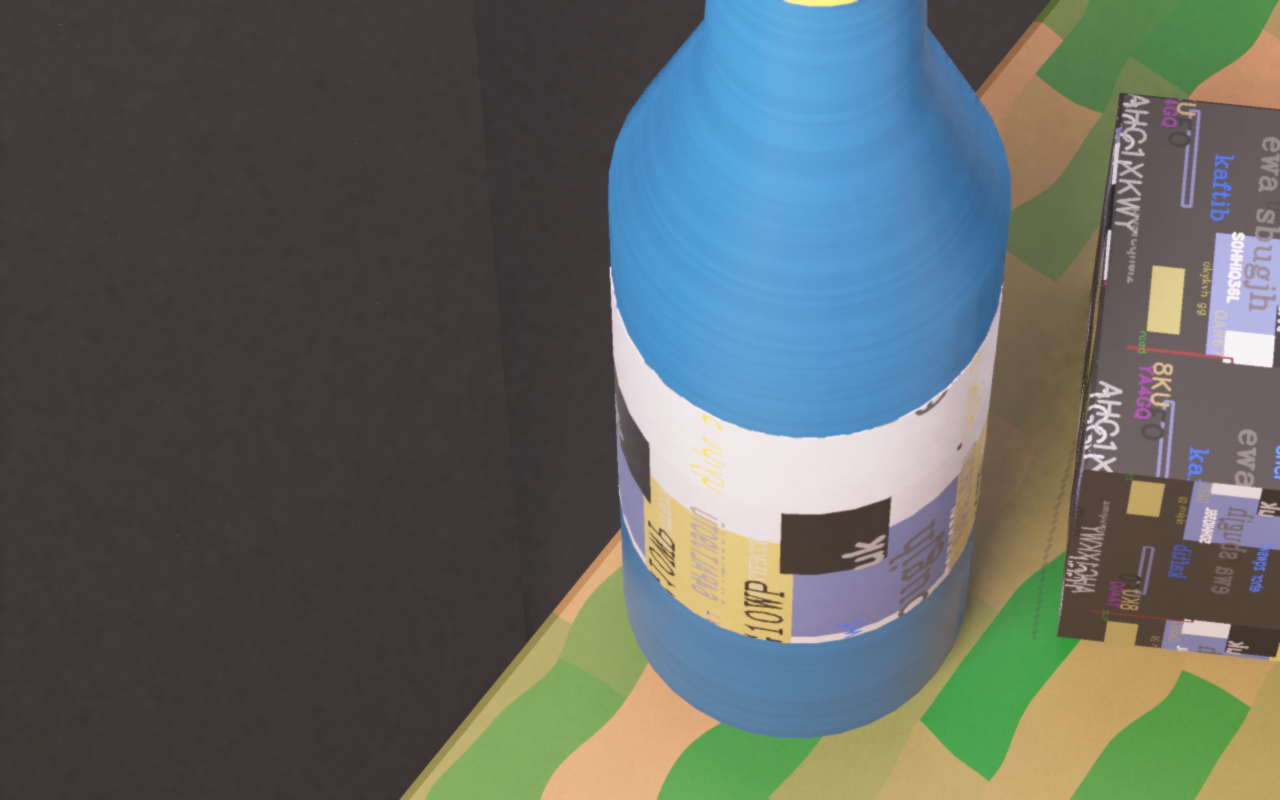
**Question:** Along the viewing direction, how far away is the surface at (x=777, y=637)? Round it. Tell me briefly.
**Answer:** Close to 79 cm.

**Question:** Along the viewing direction, how far away is the surface at (x=824, y=561)? Round it. Tell me briefly.
**Answer:** Close to 77 cm.

**Question:** Along the viewing direction, how far away is the surface at (x=199, y=169)? Round it. Tell me briefly.
**Answer:** Close to 124 cm.

